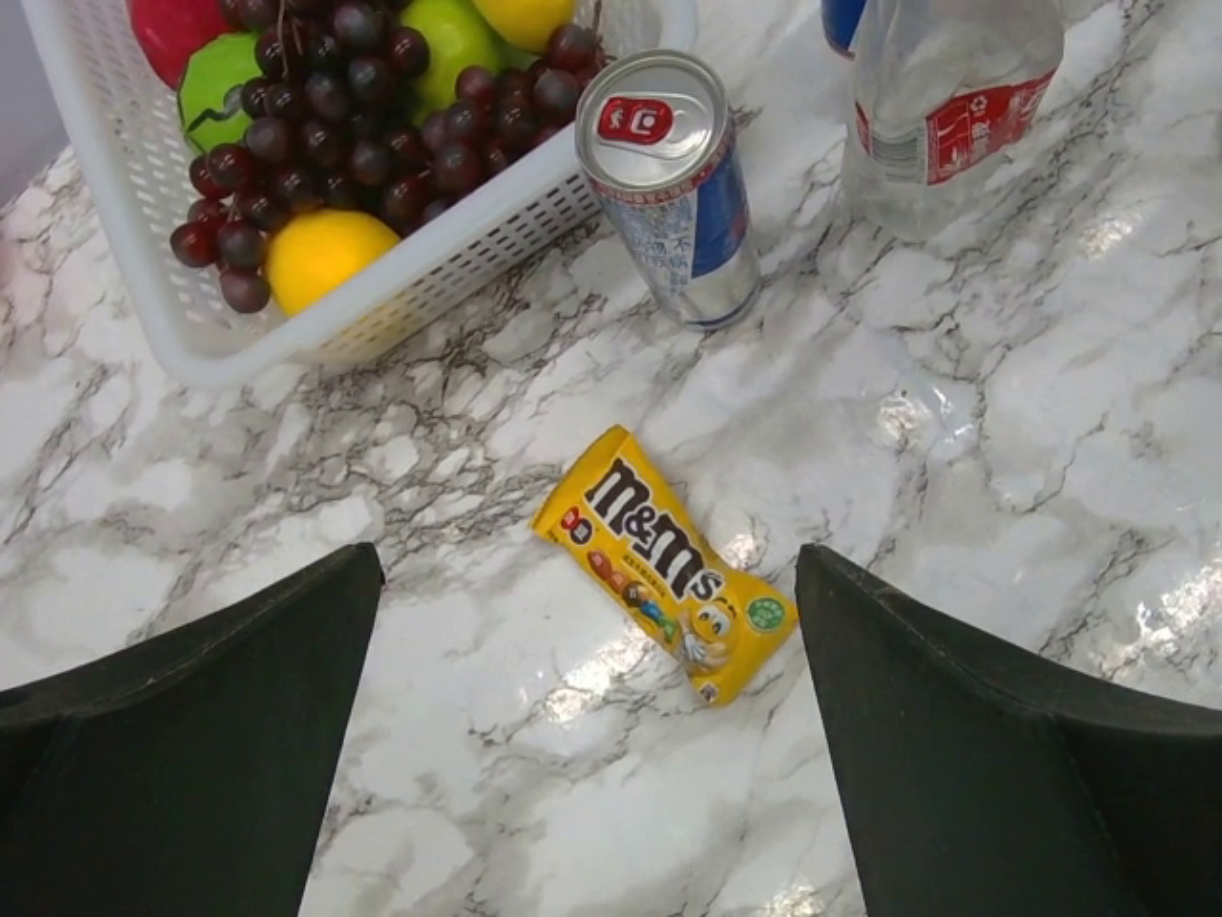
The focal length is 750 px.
### The bottle at (951, 75) or the yellow fruit at (325, 247), which one's closer?
the bottle

### In three-dimensional space, how far apart are the bottle at (951, 75) and the silver-blue soda can at (655, 123)?
9.1 centimetres

### need width of the silver-blue soda can at (655, 123)
4.9 centimetres

